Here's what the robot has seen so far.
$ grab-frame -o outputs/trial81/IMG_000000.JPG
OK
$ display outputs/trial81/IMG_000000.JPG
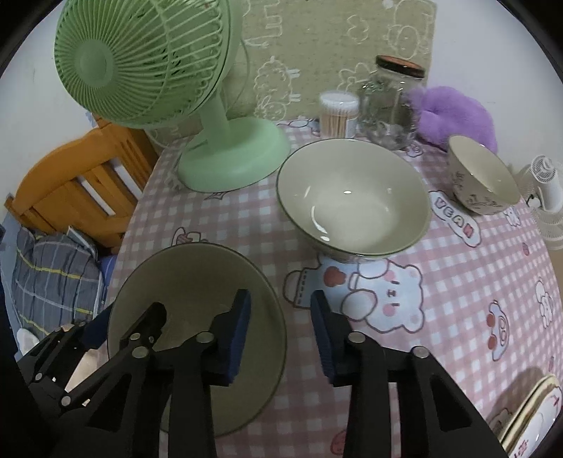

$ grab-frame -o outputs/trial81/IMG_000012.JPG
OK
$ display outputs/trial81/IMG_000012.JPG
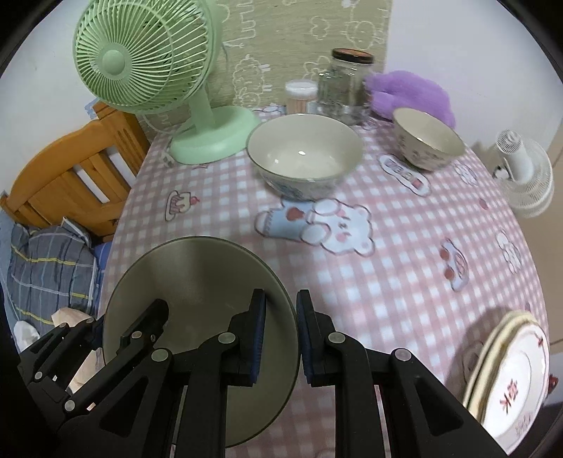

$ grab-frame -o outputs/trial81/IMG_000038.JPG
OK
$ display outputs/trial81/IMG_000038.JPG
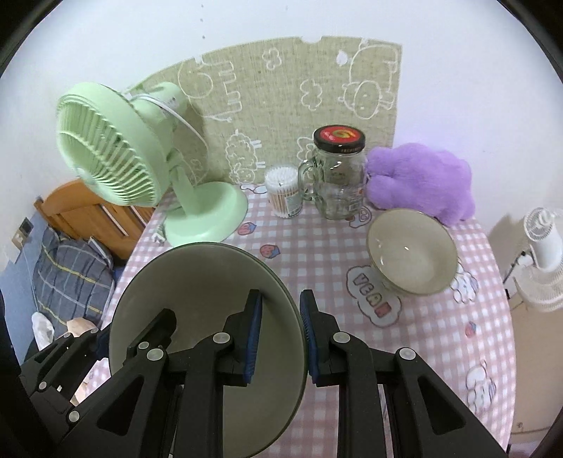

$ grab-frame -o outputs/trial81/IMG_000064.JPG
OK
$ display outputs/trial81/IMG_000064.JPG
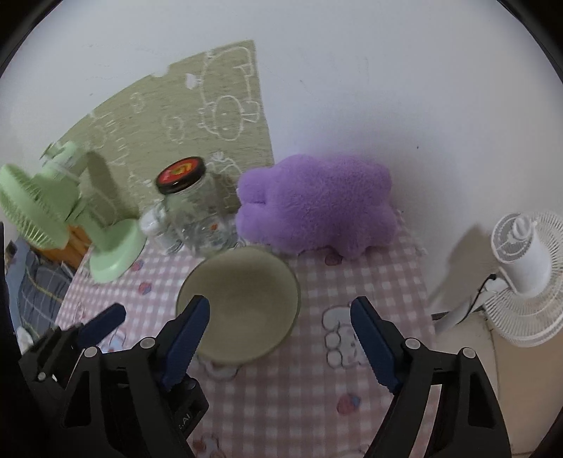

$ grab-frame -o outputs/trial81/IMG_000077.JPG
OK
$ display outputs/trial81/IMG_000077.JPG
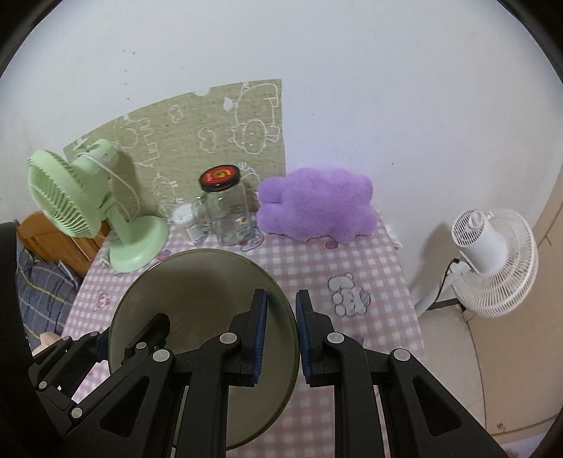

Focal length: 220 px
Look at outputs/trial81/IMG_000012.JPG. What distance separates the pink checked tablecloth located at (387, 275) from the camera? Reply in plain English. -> Estimated at 207mm.
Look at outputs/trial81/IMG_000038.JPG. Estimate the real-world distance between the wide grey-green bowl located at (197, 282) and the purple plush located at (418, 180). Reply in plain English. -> 339mm or so.
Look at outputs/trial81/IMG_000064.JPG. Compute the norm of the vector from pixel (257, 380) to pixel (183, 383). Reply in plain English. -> approx 158mm
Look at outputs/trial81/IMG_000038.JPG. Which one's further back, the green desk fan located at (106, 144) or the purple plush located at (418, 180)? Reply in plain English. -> It's the purple plush.
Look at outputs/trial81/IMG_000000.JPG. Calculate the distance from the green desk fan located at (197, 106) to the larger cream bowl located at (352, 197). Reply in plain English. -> Looks like 173mm.
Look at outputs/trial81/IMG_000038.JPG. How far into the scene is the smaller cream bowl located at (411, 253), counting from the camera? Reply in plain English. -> Roughly 260mm from the viewpoint.
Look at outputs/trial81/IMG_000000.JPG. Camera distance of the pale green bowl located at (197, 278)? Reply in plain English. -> 146mm.
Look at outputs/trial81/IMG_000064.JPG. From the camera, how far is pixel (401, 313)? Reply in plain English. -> Maybe 225mm.
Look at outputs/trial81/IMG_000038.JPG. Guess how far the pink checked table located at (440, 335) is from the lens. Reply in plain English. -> Roughly 210mm from the viewpoint.
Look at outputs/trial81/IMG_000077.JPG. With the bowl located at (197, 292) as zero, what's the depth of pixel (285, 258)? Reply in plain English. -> My estimate is 251mm.
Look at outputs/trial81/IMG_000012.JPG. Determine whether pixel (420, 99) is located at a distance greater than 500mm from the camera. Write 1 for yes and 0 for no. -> 0
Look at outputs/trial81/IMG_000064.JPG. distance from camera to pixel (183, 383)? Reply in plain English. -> Maybe 73mm.
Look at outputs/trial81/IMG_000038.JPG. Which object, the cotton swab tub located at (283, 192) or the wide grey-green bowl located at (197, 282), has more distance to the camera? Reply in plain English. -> Looks like the cotton swab tub.
